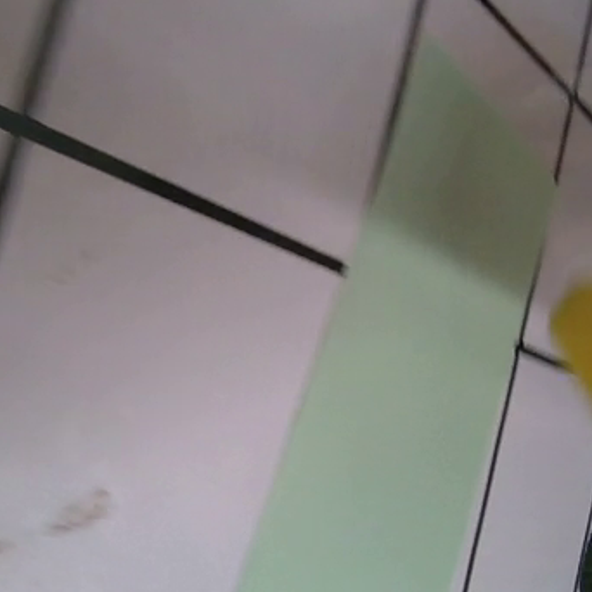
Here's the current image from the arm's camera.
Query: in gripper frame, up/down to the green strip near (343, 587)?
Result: I'd say 0.092 m down.
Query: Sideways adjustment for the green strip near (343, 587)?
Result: My estimate is 0.028 m right.
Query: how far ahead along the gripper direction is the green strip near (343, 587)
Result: Still 0.074 m.
